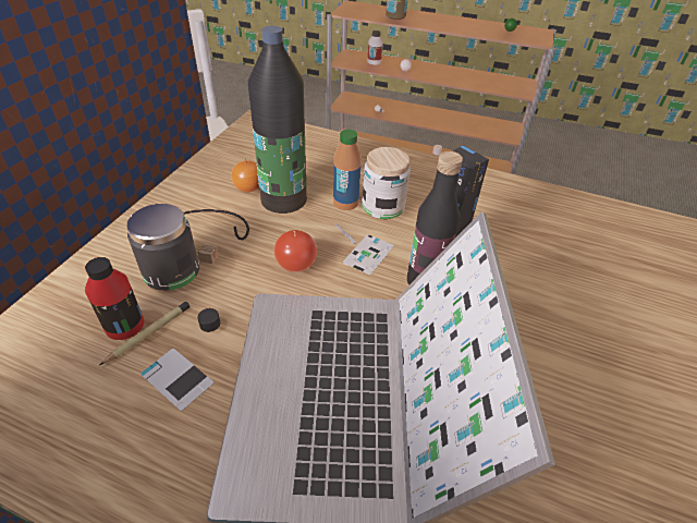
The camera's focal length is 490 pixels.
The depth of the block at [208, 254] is 79 cm.
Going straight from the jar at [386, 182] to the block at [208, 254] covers 32 cm.
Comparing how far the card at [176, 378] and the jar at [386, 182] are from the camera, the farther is the jar.
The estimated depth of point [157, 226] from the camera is 70 cm.
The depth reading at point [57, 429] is 59 cm.
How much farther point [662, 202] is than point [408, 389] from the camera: 180 cm.
